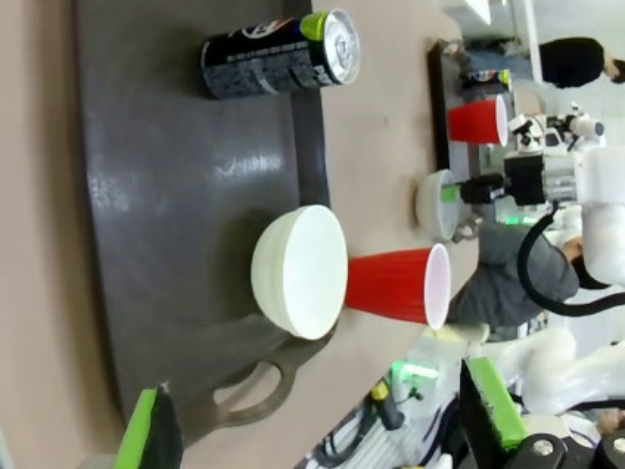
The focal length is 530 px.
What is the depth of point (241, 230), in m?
0.45
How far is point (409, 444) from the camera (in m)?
1.05
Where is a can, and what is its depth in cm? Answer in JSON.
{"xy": [282, 58], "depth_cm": 36.2}
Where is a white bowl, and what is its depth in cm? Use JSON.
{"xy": [302, 270], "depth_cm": 42.6}
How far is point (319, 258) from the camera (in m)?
0.44
